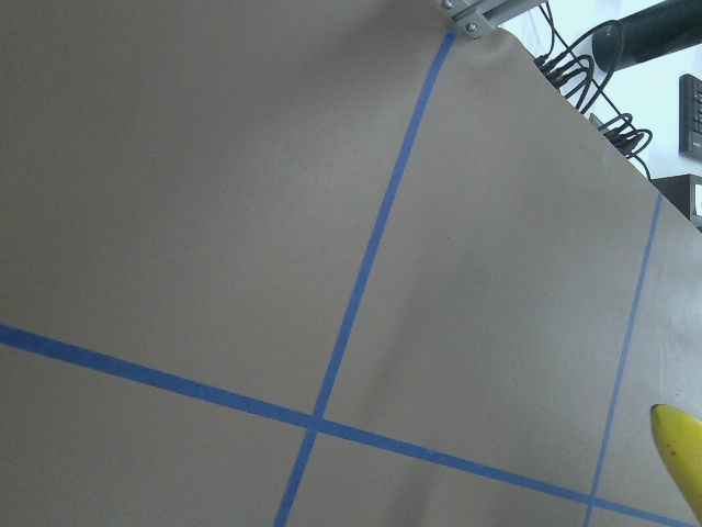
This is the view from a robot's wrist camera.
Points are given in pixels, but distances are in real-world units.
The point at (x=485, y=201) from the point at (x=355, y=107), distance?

I'd say 16 cm.

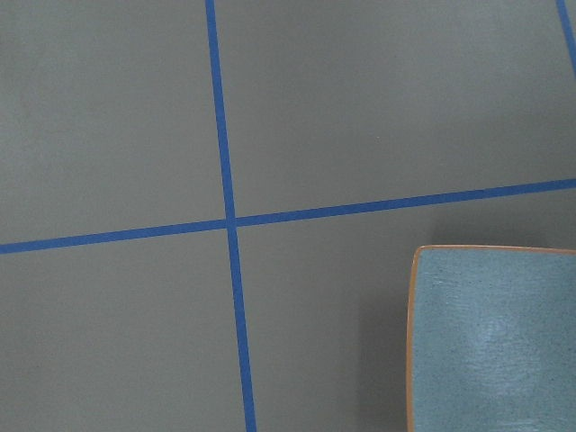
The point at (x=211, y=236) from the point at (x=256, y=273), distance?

I'd say 6 cm.

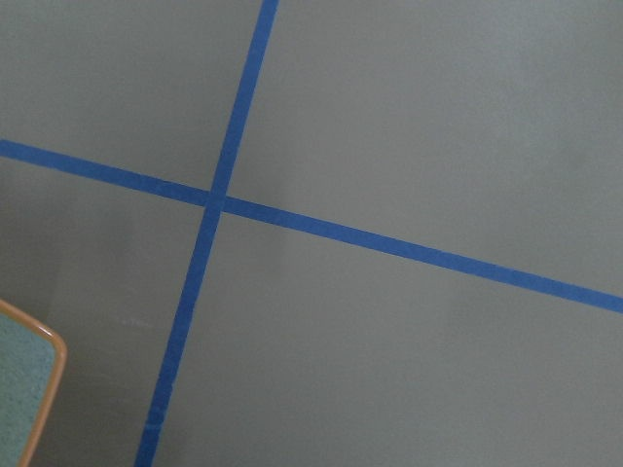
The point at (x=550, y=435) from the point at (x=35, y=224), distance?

I'd say 34 cm.

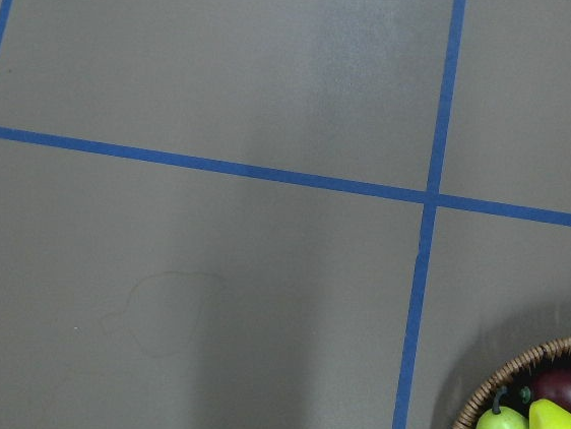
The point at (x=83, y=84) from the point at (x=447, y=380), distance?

I'd say 39 cm.

